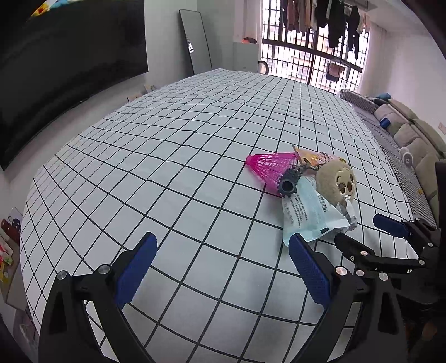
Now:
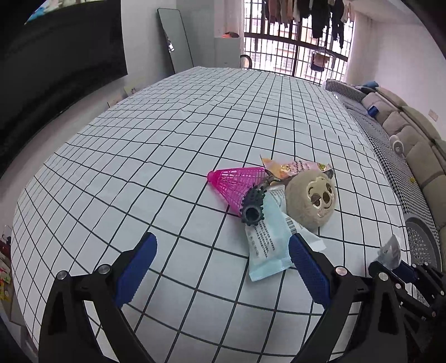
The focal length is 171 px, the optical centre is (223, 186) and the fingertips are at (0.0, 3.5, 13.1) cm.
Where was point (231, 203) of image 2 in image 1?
[268, 182]
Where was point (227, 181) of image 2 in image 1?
[266, 162]
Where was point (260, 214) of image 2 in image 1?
[294, 188]
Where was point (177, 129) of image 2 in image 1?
[210, 120]
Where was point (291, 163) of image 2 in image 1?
[319, 154]
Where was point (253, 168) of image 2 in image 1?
[288, 153]
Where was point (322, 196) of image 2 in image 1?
[346, 185]
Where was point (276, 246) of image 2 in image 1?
[309, 217]
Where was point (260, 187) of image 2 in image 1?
[297, 169]
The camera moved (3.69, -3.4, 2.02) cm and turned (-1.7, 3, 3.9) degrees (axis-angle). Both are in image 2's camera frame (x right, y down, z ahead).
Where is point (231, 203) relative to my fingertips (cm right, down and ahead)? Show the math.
In image 1: (268, 182)
Lens distortion: small
With the camera's turn undone = (268, 182) rotated by (1.7, -3, -3.9) degrees = (258, 174)
Disparity in y = 174 − 203 = -29 px
Pixels from centre = 174 − 186 = -12 px
Depth = (focal length × move down − pixels from centre × move ahead) ÷ disparity = (171 × (-3.4) − (-12) × 2.02) ÷ (-29) = (-581.4 − (-24.24)) ÷ (-29) = -557.16 ÷ (-29) = 19.2 cm
Right of the camera = (x − centre x) × depth ÷ focal length = (231 − 223) × 19.2 ÷ 171 = 0.9 cm
Down from the camera = (y − centre y) × depth ÷ focal length = (203 − 186) × 19.2 ÷ 171 = 1.9 cm
Offset = (right, down, depth) − fingertips = (0.9, 1.9, 19.2) − (0.0, 3.5, 13.1) = (0.9, -1.6, 6.1) cm
Between the fingers? no
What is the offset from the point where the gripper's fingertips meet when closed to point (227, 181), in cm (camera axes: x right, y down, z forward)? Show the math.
In image 1: (266, 162)
Lens distortion: small
With the camera's turn undone = (266, 162) rotated by (1.7, -3, -3.9) degrees = (255, 155)
Disparity in x = 255 − 227 = 28 px
Pixels from centre = 255 − 223 = 32 px
Depth = (focal length × move right − pixels from centre × move ahead) ÷ disparity = (171 × 3.69 − 32 × 2.02) ÷ 28 = (630.99 − 64.64) ÷ 28 = 566.35 ÷ 28 = 20.2 cm
Right of the camera = (x − centre x) × depth ÷ focal length = (227 − 223) × 20.2 ÷ 171 = 0.5 cm
Down from the camera = (y − centre y) × depth ÷ focal length = (181 − 186) × 20.2 ÷ 171 = -0.6 cm
Offset = (right, down, depth) − fingertips = (0.5, -0.6, 20.2) − (0.0, 3.5, 13.1) = (0.5, -4.1, 7.1) cm
Between the fingers? no
